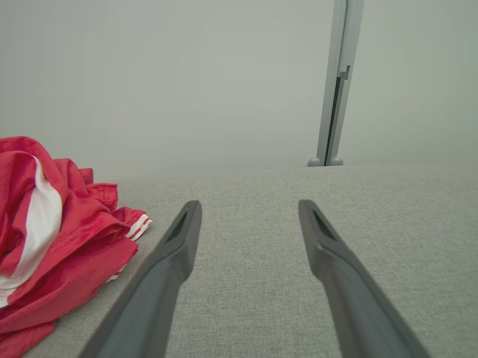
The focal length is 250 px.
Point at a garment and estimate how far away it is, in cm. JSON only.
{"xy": [38, 236], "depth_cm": 17.7}
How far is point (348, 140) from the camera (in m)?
0.755
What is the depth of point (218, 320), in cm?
19.4
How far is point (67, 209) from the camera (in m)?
0.201
